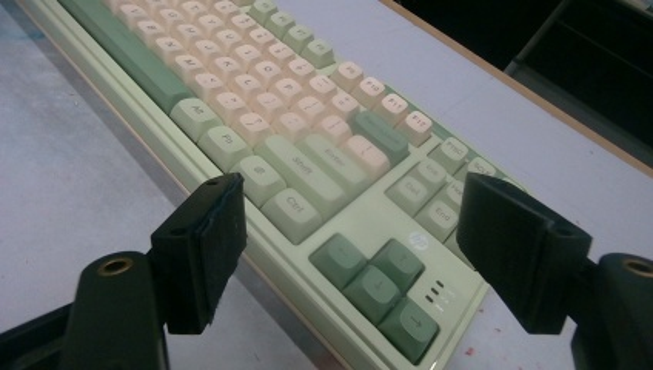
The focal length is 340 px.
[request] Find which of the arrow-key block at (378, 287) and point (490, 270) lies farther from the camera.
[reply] the arrow-key block at (378, 287)
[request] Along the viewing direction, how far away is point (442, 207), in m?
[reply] about 0.169 m
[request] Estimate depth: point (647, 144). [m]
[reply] about 1.284 m
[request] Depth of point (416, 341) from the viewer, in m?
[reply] about 0.123 m
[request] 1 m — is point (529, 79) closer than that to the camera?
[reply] no
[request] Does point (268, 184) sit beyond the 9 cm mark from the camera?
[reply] yes
